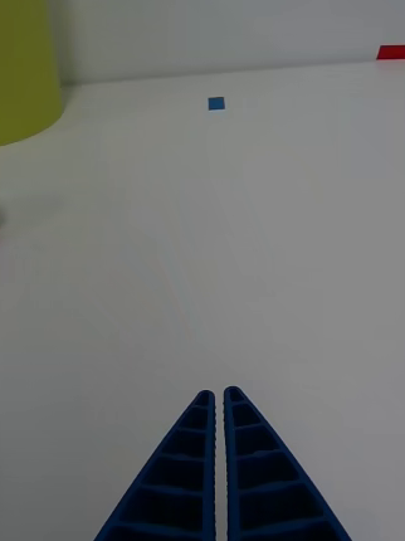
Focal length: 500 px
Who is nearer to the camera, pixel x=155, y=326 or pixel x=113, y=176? Pixel x=155, y=326
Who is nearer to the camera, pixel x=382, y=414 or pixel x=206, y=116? Pixel x=382, y=414
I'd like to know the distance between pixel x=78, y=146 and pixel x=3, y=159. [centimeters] 7.5 centimetres
